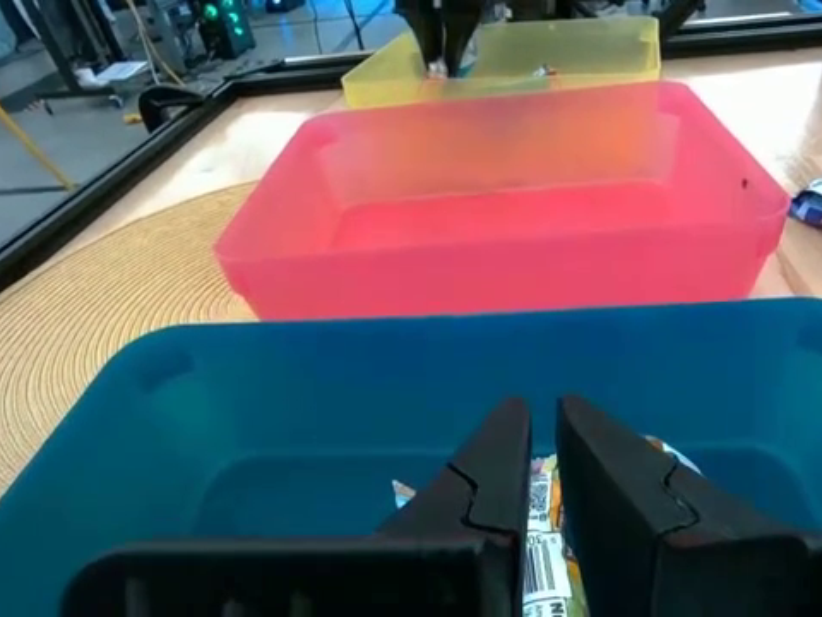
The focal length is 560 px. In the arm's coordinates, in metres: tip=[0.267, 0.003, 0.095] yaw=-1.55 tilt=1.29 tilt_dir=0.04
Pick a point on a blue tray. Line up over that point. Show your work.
Blue tray: pixel (192, 412)
Going straight down, the gripper lands at: (543, 591)
Error right in the image ~ -0.131 m
Error up in the image ~ 0.074 m
Image right, in the arm's axes = (cos(yaw), sin(yaw)) = (cos(-1.55), sin(-1.55)) = (0.021, -1.000)
Image up, in the arm's axes = (-sin(yaw), cos(yaw)) = (1.000, 0.021)
Move = error right * image right + error up * image up = -0.131 * (0.021, -1.000) + 0.074 * (1.000, 0.021) = (0.071, 0.133) m
Target = tip + move = (0.267, 0.003) + (0.071, 0.133) = (0.338, 0.136) m
Length of the move = sqrt(0.071**2 + 0.133**2) = 0.151 m
Lined up before moving (within 0.02 m)? 0.151 >= 0.02, so no
